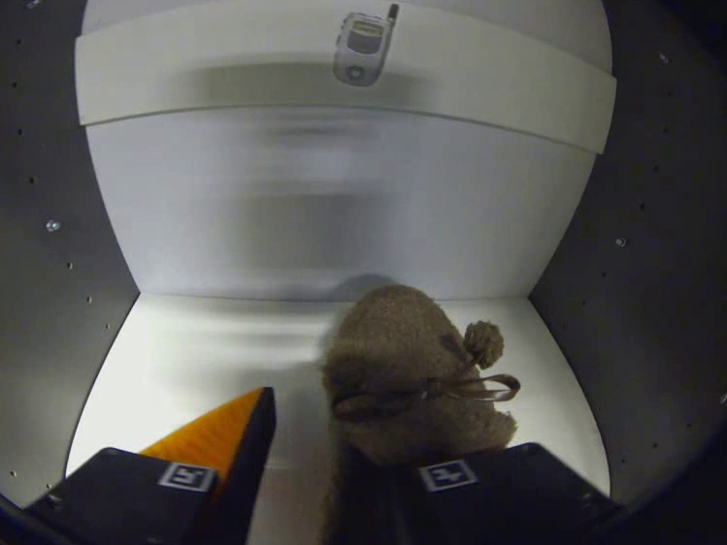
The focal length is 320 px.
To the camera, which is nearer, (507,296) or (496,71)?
(496,71)

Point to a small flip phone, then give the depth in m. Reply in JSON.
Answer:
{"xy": [361, 47], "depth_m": 0.124}

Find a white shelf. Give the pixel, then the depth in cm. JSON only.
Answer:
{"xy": [242, 71], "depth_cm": 12.4}

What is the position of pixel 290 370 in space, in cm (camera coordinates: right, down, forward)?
(-4.5, 7.4, 19.3)

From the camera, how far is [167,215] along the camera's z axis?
17.9 cm

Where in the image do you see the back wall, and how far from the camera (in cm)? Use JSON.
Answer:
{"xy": [328, 207], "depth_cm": 19.3}

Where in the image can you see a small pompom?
(483,342)

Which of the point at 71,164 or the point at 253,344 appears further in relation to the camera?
the point at 253,344

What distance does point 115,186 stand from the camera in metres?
0.155

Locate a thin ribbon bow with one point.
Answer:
(435, 393)

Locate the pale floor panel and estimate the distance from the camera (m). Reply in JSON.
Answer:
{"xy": [181, 362], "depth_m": 0.181}

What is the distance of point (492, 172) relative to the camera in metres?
0.188

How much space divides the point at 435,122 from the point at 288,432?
0.218 metres

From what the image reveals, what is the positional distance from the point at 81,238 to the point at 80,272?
0.025m

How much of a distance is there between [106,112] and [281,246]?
160mm

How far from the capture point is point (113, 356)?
16.8 cm

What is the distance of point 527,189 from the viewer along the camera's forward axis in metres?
0.199

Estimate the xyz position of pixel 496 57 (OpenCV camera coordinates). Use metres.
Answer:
(0.083, -0.140, 0.131)

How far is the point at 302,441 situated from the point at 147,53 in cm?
26.6

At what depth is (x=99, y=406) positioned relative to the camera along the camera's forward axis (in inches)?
5.21

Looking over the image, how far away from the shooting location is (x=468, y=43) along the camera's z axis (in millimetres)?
125

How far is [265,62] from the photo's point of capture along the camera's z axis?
0.405 feet

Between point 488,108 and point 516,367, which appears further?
point 516,367
